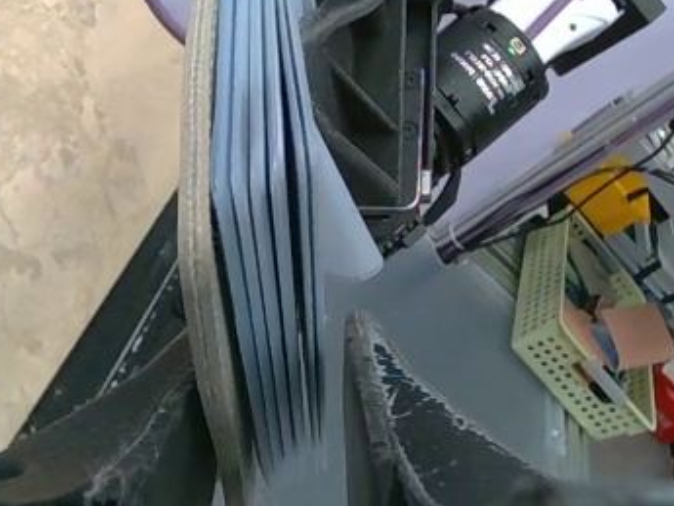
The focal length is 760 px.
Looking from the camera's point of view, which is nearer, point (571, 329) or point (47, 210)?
point (47, 210)

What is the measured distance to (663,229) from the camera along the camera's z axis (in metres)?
1.515

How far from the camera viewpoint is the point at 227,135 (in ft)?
0.334

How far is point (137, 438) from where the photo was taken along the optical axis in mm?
84

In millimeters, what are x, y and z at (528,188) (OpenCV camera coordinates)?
(236, -80, 936)

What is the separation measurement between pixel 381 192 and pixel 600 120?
0.723 metres

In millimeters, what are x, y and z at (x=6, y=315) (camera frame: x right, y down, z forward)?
(-240, 45, 552)

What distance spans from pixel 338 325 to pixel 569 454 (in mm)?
392

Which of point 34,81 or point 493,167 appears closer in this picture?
point 34,81

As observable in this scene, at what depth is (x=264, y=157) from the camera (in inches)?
4.14

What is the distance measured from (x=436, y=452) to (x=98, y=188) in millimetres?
632

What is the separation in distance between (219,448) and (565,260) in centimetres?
100.1

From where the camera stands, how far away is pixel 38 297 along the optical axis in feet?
1.893

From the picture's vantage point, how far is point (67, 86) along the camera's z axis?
700 mm

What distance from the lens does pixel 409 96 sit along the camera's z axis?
0.791 ft

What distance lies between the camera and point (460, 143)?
0.330 m

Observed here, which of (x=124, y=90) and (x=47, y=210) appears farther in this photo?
(x=124, y=90)

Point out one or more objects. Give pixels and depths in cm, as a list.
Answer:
- credit cards [278,174]: 10.7 cm
